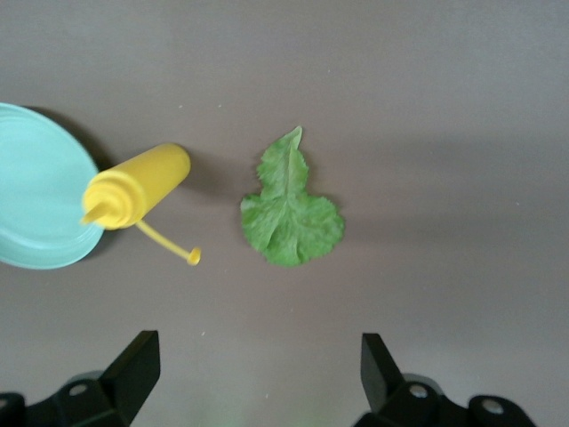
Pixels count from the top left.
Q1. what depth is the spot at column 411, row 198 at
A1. 41.0 centimetres

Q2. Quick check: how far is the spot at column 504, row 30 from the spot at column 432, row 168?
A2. 15.1 centimetres

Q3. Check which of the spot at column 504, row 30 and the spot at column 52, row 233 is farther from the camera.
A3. The spot at column 52, row 233

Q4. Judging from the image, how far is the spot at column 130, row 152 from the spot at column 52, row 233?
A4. 15.3 centimetres

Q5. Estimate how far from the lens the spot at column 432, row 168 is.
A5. 39.6 centimetres

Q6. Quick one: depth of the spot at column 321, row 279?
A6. 45.5 centimetres

